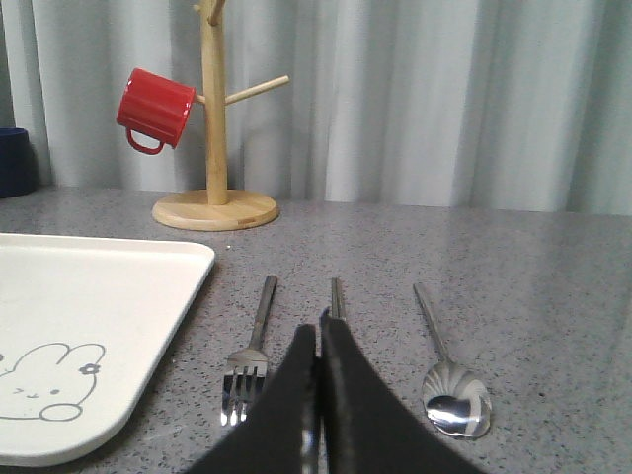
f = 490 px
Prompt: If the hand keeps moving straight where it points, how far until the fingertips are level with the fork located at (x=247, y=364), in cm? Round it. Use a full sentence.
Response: The approach depth from the fingertips to the fork located at (x=247, y=364) is about 14 centimetres.

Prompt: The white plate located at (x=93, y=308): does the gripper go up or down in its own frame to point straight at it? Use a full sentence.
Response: In the gripper's own frame, pointing straight at the white plate located at (x=93, y=308) requires the gripper to move down.

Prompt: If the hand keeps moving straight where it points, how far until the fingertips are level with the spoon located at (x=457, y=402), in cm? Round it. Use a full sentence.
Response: The approach depth from the fingertips to the spoon located at (x=457, y=402) is about 12 centimetres.

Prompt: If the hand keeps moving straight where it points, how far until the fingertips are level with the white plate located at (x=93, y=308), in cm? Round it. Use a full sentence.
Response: The approach depth from the fingertips to the white plate located at (x=93, y=308) is about 21 centimetres.

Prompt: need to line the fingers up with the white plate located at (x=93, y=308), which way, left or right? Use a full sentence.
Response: The side of the gripper that the white plate located at (x=93, y=308) is on is the left.

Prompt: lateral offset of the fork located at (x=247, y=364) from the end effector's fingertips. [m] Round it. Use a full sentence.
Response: The horizontal offset in the image from the tool tip to the fork located at (x=247, y=364) is 0.04 metres left.

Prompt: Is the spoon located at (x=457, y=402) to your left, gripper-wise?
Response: No

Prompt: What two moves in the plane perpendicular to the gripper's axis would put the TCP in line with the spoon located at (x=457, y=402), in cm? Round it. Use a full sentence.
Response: The in-plane displacement from the gripper axis to the spoon located at (x=457, y=402) amounts to 8 centimetres right and 12 centimetres down.

